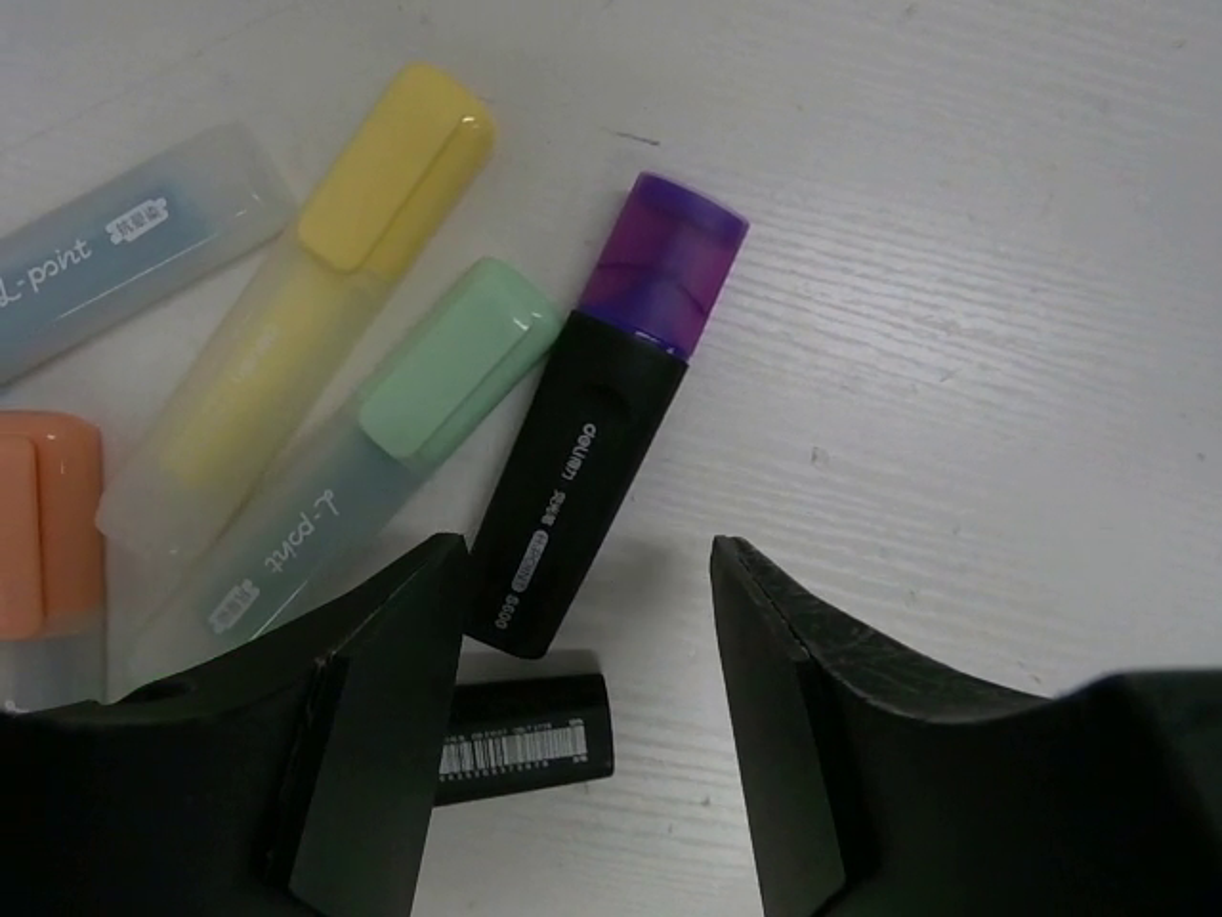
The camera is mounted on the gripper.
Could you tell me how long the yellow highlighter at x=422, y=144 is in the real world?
11.9 cm
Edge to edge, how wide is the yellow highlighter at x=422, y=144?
2.5 cm
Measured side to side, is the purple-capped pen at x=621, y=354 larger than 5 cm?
no
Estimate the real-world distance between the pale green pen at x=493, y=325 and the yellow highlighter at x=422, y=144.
3.8 cm
